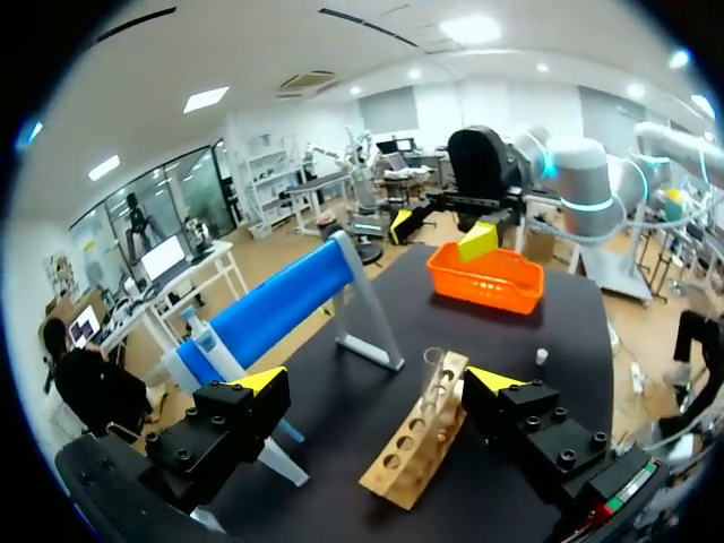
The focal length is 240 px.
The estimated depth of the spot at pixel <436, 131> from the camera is 4.482 metres.
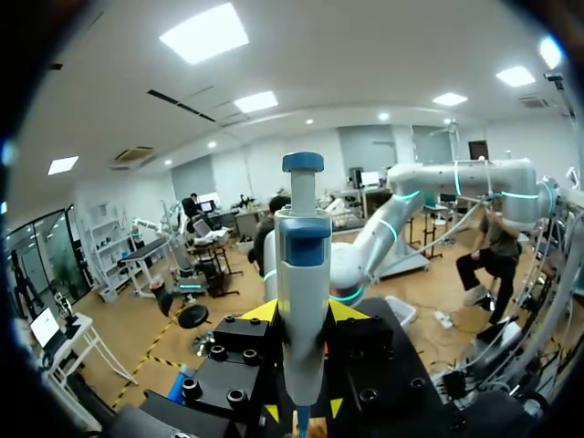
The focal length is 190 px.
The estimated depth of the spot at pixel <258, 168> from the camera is 5.090 metres.
